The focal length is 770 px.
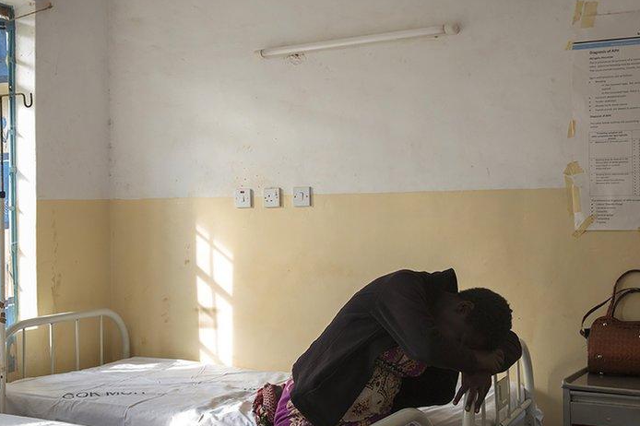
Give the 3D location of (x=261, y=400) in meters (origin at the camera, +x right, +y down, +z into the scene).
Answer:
(-0.24, 0.77, 3.19)

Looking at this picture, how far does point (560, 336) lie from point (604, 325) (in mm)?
260

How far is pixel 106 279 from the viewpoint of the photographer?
4.73 metres

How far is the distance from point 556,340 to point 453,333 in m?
1.17

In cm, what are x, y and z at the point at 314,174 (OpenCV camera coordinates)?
(-3, -21, 417)

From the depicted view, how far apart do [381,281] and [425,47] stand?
1.62 metres

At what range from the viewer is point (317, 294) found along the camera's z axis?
13.7ft

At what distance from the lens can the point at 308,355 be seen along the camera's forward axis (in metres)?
2.85

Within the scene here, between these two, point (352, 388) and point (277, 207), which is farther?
point (277, 207)

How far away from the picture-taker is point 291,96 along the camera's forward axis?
4.22 meters

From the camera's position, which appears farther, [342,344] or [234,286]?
[234,286]

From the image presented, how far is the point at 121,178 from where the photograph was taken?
4734 mm

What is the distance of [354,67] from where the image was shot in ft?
13.3

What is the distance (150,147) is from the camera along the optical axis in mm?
4637

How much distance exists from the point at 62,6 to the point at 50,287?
1604mm

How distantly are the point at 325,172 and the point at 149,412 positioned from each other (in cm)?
154

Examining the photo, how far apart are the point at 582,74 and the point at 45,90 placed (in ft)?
9.30

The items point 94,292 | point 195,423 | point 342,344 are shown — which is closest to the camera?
point 342,344

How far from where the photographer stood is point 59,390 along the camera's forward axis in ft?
12.2

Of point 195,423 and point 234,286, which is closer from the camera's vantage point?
point 195,423

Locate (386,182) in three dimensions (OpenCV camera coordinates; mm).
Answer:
(345, -160, 3984)

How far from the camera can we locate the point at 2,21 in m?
4.15

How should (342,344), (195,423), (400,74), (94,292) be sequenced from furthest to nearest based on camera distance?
(94,292) → (400,74) → (195,423) → (342,344)
